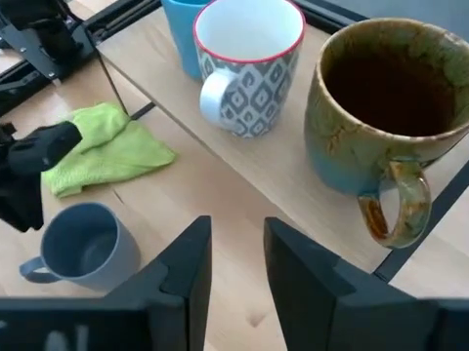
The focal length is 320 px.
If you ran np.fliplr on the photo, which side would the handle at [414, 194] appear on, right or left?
Left.
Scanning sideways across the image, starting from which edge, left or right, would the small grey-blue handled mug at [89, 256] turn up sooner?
Left.
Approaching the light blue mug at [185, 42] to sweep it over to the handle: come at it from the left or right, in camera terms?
Left.
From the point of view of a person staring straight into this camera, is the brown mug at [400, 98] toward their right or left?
Left.
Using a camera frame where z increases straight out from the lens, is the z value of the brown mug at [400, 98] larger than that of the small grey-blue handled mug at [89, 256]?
No.
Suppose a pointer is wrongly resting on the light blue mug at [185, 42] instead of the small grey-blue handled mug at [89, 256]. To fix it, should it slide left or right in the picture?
Left.
